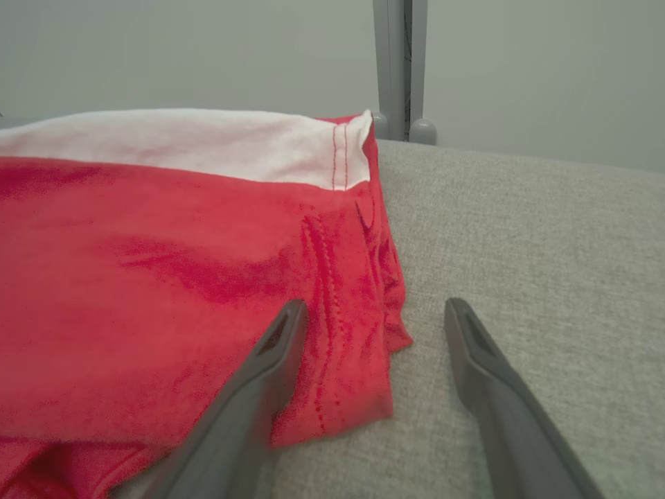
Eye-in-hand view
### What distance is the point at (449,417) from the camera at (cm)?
8.4 cm.

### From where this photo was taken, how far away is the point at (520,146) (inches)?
18.3 in.

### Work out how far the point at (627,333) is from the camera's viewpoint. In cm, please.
9.5 cm.

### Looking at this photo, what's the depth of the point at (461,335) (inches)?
3.4 in.

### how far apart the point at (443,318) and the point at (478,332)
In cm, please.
2.2 cm.

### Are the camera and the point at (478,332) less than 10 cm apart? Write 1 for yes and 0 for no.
1

